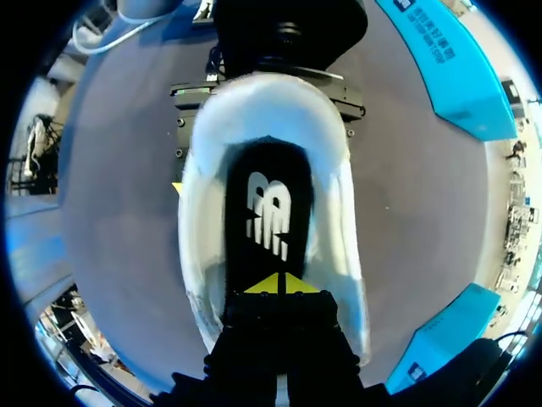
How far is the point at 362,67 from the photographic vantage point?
154mm

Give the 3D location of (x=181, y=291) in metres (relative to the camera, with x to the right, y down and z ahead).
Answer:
(-0.109, 0.088, 0.154)

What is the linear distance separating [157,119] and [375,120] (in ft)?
0.767

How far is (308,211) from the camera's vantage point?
0.374 feet

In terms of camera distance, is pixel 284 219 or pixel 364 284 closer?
pixel 284 219

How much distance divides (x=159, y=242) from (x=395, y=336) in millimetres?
389

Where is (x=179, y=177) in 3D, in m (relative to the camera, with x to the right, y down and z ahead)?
(-0.065, -0.019, 0.097)

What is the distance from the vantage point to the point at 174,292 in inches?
6.01

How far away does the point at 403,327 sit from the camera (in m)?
0.214

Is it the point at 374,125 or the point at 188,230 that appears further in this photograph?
the point at 374,125

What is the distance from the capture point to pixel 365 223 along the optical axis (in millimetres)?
174

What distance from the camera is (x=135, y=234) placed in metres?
0.140

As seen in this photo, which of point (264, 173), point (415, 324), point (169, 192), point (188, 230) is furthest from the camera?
point (415, 324)

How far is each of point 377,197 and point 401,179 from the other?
0.150 ft

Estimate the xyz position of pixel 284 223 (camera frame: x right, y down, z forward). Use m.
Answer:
(0.001, 0.010, 0.117)

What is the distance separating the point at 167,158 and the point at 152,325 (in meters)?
0.215

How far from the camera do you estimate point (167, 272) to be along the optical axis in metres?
0.149

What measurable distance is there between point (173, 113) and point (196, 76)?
4.7 centimetres

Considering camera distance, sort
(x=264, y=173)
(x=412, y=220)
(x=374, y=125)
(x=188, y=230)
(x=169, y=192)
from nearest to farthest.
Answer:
(x=188, y=230), (x=264, y=173), (x=169, y=192), (x=374, y=125), (x=412, y=220)

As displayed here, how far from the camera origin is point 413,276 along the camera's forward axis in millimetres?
198

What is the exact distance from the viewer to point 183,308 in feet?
0.510

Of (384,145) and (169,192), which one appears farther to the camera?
(384,145)

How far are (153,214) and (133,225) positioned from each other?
3.4 centimetres
